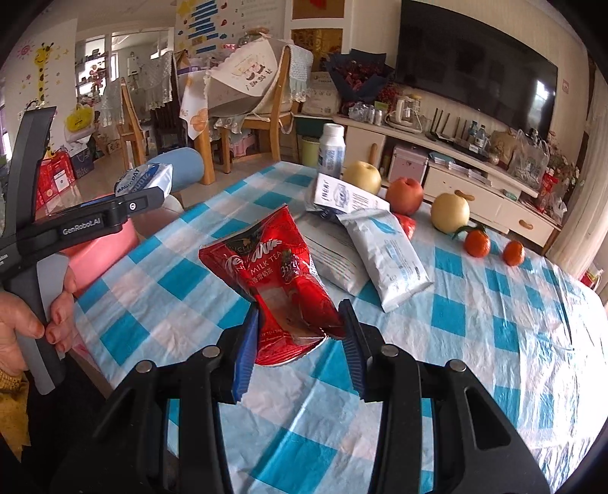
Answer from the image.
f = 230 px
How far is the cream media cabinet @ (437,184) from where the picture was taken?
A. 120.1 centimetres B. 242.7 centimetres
A. 120.1 centimetres
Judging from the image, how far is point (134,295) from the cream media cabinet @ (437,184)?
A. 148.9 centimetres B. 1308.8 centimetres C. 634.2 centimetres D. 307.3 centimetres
A. 148.9 centimetres
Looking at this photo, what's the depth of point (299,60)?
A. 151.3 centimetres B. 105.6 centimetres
B. 105.6 centimetres
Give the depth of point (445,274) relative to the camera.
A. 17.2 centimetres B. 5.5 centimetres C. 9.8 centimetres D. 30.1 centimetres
D. 30.1 centimetres
